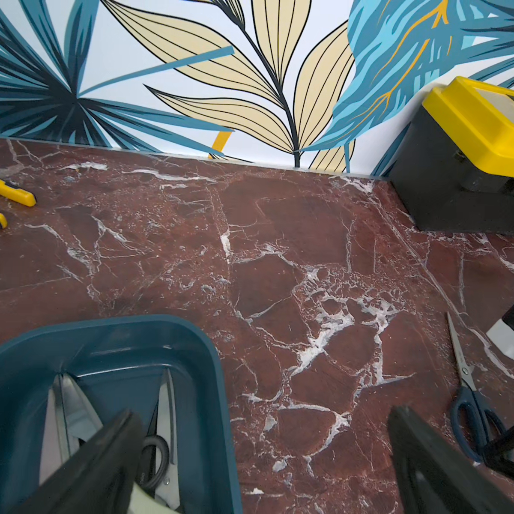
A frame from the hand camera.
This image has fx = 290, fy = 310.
To grab the rounded plastic bin at (128,324), do I steer left or right? Format: JSON
=> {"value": "left"}
Give the along-axis distance from the fingertip plane to the rounded plastic bin at (128,324). I need it in cm. Format: JSON
=> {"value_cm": 11.7}
